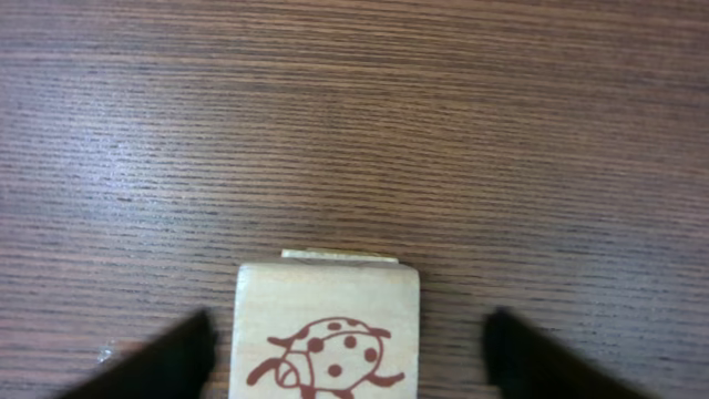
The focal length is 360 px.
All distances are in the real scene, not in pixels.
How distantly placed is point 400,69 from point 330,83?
2.5 centimetres

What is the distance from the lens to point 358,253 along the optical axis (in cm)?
11.9

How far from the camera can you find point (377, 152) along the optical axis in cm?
12.3

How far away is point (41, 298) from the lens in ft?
0.381

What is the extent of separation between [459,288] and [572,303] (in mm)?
38

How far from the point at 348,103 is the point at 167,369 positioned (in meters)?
0.093

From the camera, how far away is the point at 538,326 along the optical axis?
0.118 metres

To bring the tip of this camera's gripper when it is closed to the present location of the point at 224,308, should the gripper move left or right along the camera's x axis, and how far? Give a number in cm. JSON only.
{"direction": "left", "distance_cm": 4.2}

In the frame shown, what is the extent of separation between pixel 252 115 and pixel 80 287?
0.262ft

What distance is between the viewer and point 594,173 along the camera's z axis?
0.123m

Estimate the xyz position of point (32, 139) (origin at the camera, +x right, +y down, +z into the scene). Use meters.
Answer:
(-0.110, -0.021, 0.122)

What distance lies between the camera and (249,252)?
119mm

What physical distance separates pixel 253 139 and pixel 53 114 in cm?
7.0

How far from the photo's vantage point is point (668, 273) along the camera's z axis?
120mm

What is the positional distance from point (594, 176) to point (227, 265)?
0.421 ft

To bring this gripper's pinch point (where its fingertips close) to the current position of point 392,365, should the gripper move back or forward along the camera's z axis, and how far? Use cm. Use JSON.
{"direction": "back", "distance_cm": 3.8}

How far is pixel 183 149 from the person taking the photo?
12.2cm

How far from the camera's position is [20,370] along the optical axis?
0.373 feet

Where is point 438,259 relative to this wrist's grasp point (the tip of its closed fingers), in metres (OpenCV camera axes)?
(0.029, -0.014, 0.024)

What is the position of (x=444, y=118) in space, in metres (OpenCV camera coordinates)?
(0.031, -0.029, 0.125)

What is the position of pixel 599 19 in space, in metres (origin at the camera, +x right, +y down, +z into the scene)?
(0.089, -0.066, 0.130)

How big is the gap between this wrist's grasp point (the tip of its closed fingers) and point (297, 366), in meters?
0.039
